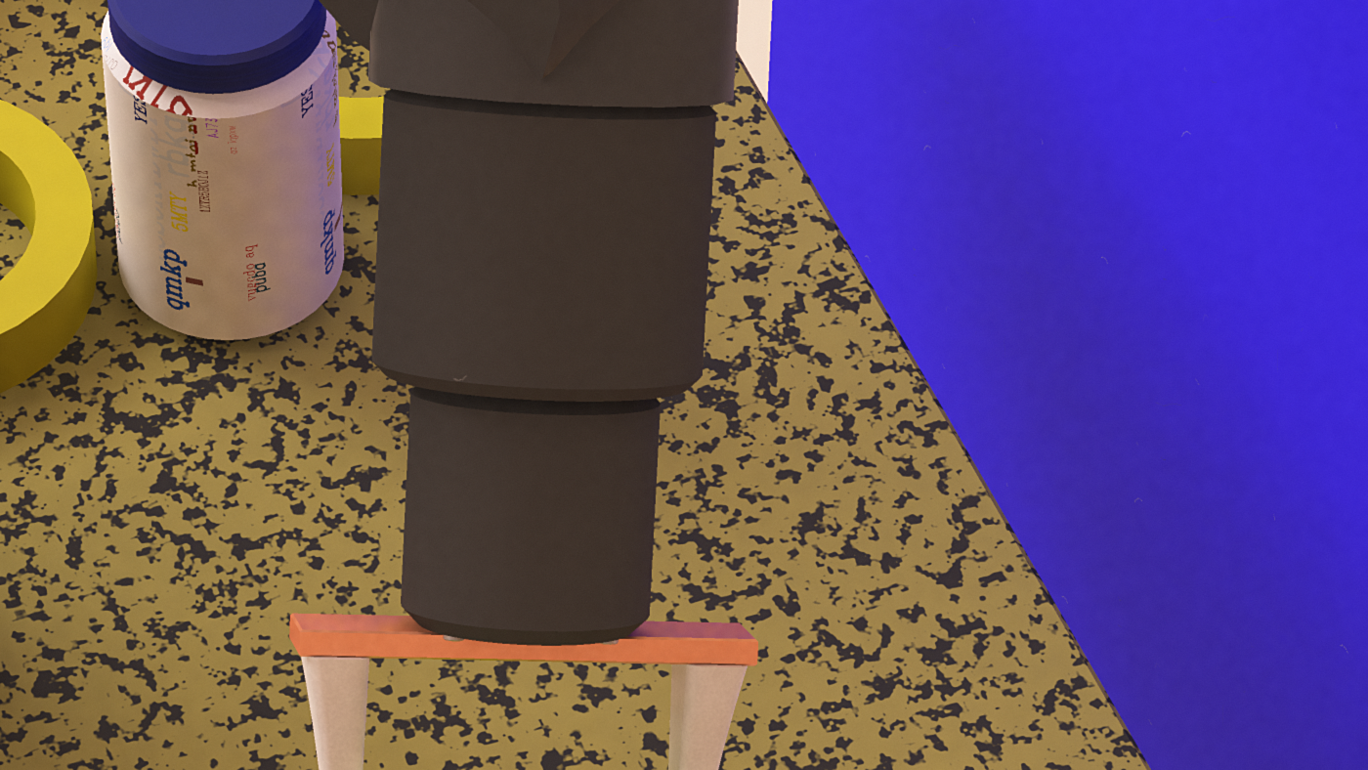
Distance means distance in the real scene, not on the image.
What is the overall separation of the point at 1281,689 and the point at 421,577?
0.648m

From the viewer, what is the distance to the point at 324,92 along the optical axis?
1.541m

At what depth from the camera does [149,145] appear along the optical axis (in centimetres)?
153.7

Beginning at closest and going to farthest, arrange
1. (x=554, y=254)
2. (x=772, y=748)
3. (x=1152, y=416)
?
(x=554, y=254) → (x=772, y=748) → (x=1152, y=416)

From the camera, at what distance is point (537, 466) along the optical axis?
119.2 cm

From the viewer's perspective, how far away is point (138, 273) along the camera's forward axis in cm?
158.4

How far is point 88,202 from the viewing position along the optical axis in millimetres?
1599

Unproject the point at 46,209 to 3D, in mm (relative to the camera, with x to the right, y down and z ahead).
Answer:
(-184, -51, 1597)

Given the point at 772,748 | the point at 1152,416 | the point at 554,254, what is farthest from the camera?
the point at 1152,416

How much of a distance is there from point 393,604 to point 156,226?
12.9 centimetres

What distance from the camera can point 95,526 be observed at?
1549mm

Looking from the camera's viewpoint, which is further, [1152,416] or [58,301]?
[1152,416]

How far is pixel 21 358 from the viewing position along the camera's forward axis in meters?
1.577

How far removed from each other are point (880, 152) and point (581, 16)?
88.6cm

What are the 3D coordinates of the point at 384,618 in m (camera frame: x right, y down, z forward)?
(-0.066, 0.052, 1.225)

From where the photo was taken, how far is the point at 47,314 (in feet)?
5.169

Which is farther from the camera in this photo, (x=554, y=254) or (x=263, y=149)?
(x=263, y=149)

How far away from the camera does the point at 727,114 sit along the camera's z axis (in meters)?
1.662

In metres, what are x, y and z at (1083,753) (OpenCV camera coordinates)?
(0.108, 0.100, 1.504)

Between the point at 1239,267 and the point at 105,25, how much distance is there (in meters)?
0.392

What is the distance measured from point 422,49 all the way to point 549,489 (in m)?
0.099

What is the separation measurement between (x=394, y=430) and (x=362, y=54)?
0.152m

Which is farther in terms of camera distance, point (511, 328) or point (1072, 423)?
point (1072, 423)
